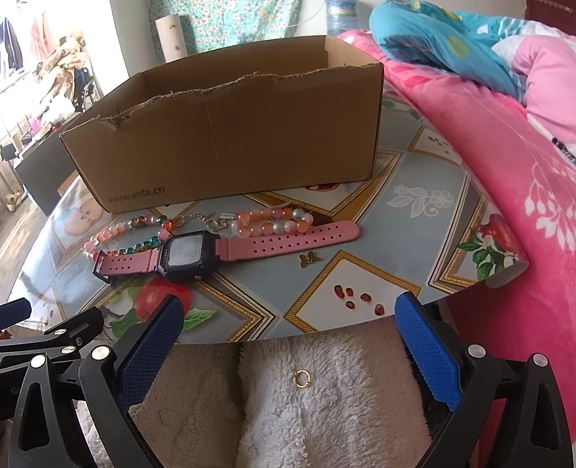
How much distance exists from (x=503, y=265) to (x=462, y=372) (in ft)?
0.52

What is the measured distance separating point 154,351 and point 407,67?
53.1cm

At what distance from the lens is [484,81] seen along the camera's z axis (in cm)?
30.5

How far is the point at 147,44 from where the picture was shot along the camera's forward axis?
56.54 inches

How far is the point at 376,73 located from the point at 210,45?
83.70 inches

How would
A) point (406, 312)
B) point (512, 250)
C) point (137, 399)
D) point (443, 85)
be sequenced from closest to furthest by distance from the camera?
point (137, 399) < point (406, 312) < point (512, 250) < point (443, 85)

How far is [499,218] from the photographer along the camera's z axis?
0.19 meters

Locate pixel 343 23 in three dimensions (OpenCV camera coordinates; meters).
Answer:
(0.335, -1.278, 1.181)

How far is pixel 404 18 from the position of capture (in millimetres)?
310

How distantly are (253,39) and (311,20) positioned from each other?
486 mm

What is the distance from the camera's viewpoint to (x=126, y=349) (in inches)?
2.60

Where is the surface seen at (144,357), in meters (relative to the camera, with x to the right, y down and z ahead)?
(-0.048, 0.042, 0.070)

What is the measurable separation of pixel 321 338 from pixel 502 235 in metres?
0.18

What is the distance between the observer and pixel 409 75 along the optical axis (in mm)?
356

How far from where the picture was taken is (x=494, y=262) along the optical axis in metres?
0.16

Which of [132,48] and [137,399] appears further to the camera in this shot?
[132,48]

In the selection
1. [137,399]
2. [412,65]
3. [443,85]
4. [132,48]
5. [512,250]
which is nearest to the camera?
[137,399]

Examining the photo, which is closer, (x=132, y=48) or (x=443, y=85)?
(x=443, y=85)

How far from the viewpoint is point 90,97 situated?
1.46 metres

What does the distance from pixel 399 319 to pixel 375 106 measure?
0.16 metres

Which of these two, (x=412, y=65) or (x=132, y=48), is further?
(x=132, y=48)

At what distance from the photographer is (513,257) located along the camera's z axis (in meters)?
0.16

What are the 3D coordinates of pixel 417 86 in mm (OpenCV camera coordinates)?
(206, -233, 328)
